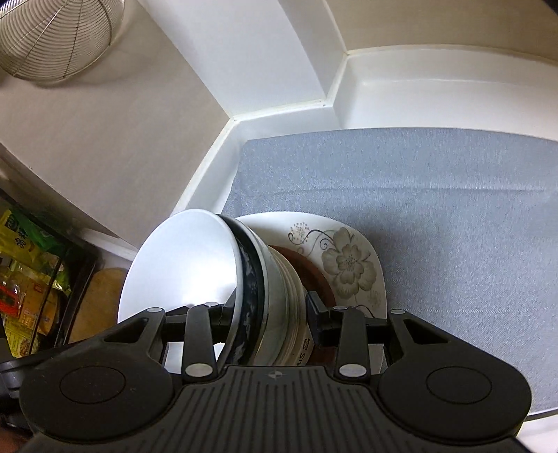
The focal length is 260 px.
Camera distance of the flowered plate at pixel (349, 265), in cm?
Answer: About 19.1 cm
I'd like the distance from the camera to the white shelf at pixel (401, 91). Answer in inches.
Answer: About 12.1 in
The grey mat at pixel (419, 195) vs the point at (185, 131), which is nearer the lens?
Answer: The grey mat at pixel (419, 195)
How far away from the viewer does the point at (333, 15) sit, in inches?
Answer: About 10.4 in
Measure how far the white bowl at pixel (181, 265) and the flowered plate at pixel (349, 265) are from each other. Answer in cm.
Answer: About 12.1 cm
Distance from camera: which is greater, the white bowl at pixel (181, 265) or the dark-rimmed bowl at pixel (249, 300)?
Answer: The white bowl
